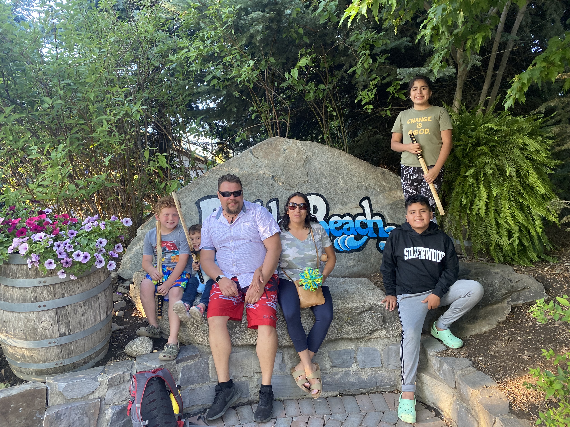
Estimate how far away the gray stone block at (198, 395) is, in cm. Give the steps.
Endpoints: (182, 397), (215, 393)
Actual size ≈ 25.5 cm
Size in the image = sqrt((215 - 182)^2 + (397 - 393)^2) = 33 px
Focal length ≈ 380 px
Depth = focal length * actual size / size in the image = 380 * 25.5 / 33 = 293.6 cm
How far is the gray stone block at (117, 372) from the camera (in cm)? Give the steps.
Endpoints: (104, 372), (131, 372)
Actual size ≈ 18.6 cm
Size in the image = 131 - 104 = 27 px
Depth = focal length * actual size / size in the image = 380 * 18.6 / 27 = 261.8 cm
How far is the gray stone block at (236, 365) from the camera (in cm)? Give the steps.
Endpoints: (209, 366), (252, 359)
Actual size ≈ 34.5 cm
Size in the image = sqrt((252 - 209)^2 + (366 - 359)^2) = 44 px
Depth = focal length * actual size / size in the image = 380 * 34.5 / 44 = 298.0 cm
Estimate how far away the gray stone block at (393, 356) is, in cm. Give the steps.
Endpoints: (391, 344), (392, 369)
Actual size ≈ 21.0 cm
Size in the image = sqrt((392 - 391)^2 + (369 - 344)^2) = 25 px
Depth = focal length * actual size / size in the image = 380 * 21.0 / 25 = 319.2 cm
